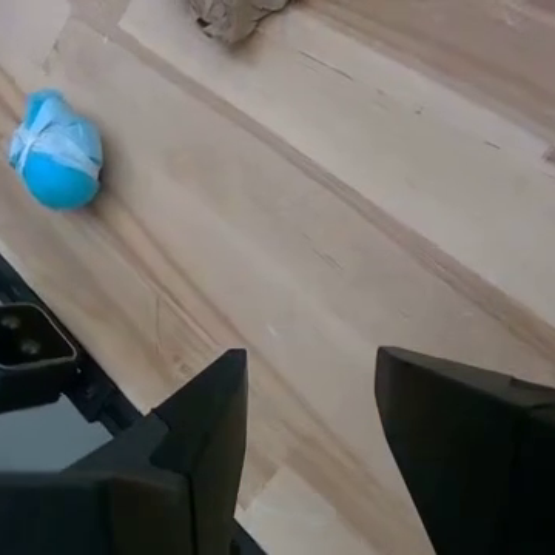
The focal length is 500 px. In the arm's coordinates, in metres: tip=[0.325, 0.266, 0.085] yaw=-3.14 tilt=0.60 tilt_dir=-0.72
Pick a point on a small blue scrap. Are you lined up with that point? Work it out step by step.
Small blue scrap: at (54, 147)
Spot straight below the gripper: (401, 334)
Offset right in the image ≈ -0.152 m
Offset up in the image ≈ 0.083 m
Image right, in the arm's axes = (cos(yaw), sin(yaw)) = (cos(-3.14), sin(-3.14)) = (-1.000, -0.002)
Image up, in the arm's axes = (-sin(yaw), cos(yaw)) = (0.002, -1.000)
Move = offset right × image right + offset up × image up = -0.152 × (-1.000, -0.002) + 0.083 × (0.002, -1.000) = (0.152, -0.083) m
New position = tip + move = (0.325, 0.266) + (0.152, -0.083) = (0.477, 0.183) m
Length of the move = √(0.152² + (-0.083)²) = 0.173 m
Lined up (within 0.02 m)? 0.173 ≥ 0.02, so no
